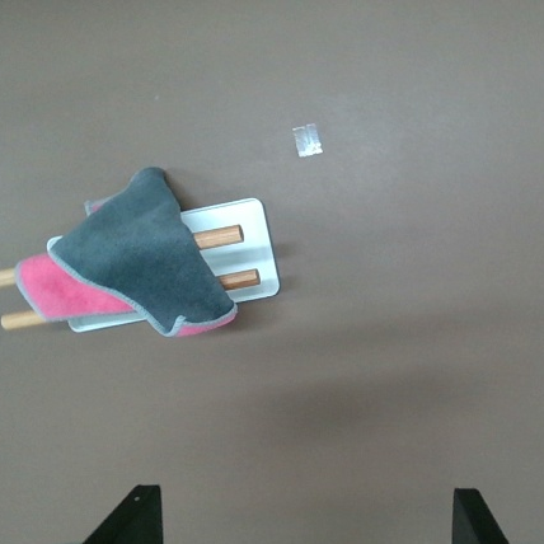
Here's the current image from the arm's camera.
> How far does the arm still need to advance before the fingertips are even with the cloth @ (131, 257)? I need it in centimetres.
24.7 centimetres.
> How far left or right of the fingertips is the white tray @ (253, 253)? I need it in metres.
Left: 0.084 metres.
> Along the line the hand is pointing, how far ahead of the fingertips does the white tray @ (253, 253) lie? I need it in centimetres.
37.4 centimetres.
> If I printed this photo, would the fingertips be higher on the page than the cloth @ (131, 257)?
No.
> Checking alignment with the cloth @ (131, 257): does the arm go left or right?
Left.
